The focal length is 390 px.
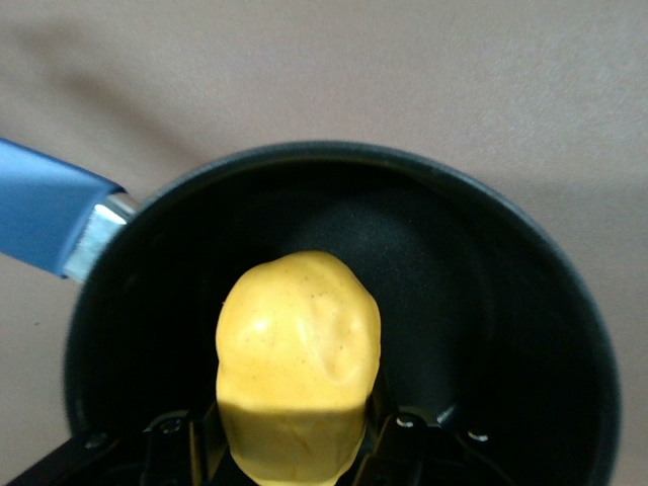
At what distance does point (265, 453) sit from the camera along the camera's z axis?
127mm

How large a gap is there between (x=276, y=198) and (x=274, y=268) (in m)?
0.067

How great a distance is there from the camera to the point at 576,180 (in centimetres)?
17.5

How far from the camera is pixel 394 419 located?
0.117m

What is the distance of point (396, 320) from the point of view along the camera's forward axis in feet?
0.628

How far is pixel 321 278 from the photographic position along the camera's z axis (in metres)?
0.125

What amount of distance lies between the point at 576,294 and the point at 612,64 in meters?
0.124

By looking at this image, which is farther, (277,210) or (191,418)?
(277,210)

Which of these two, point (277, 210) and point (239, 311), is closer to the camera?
point (239, 311)

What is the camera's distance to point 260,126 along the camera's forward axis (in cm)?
18.5

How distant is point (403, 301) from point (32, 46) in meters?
0.220

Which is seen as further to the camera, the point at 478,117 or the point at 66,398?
the point at 478,117

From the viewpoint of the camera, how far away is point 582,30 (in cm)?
16.3

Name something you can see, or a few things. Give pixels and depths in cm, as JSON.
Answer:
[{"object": "potato", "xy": [298, 380], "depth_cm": 12.0}]

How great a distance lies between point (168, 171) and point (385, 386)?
0.143 m

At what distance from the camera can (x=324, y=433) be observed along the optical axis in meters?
0.123

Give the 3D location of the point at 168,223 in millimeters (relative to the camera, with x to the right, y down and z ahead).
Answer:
(-52, -7, 129)

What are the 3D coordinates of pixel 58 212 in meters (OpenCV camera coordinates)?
(-0.083, -0.010, 0.119)
